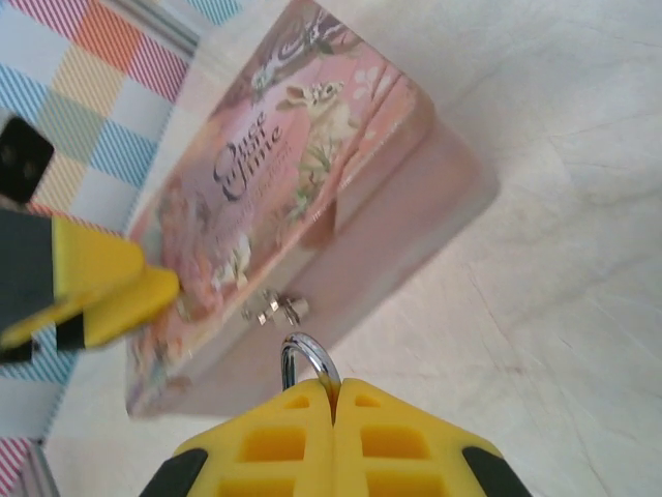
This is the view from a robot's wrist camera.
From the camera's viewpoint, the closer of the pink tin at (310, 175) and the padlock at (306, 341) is the padlock.
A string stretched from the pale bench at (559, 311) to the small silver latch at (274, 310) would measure thirteen centimetres.
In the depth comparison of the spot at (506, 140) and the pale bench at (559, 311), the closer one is the pale bench at (559, 311).
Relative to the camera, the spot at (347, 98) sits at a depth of nineteen centimetres.
